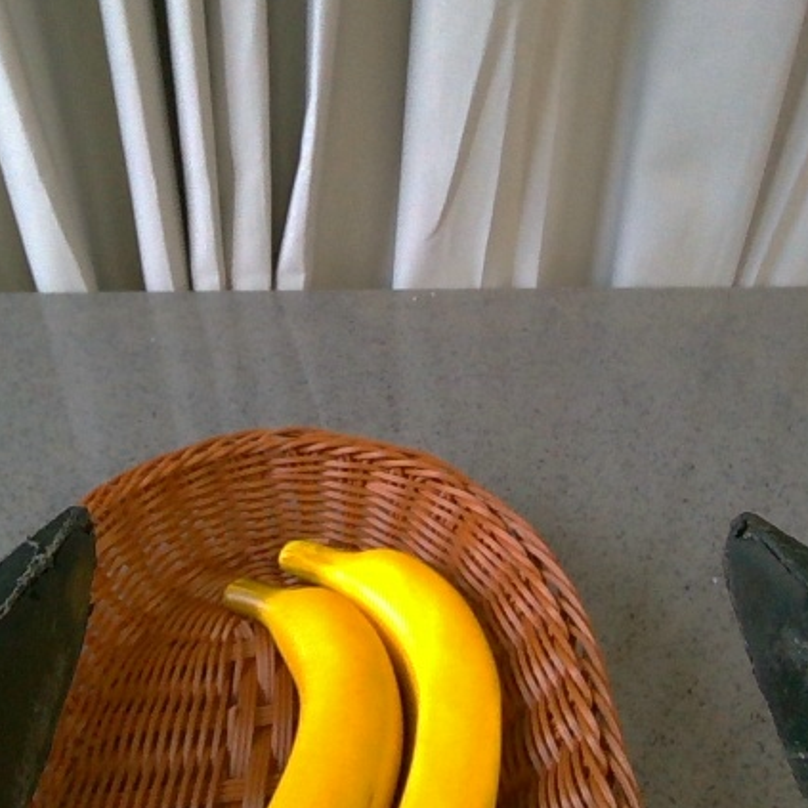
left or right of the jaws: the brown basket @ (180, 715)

left

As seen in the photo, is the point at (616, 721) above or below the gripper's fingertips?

below

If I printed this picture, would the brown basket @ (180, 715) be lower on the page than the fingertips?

yes

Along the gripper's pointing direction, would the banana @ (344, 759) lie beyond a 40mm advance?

yes

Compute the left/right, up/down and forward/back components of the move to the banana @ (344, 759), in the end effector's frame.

left by 0.009m, down by 0.166m, forward by 0.073m

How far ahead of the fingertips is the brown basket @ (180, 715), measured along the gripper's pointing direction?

approximately 0.116m

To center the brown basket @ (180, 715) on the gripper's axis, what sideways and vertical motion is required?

left by 0.076m, down by 0.206m

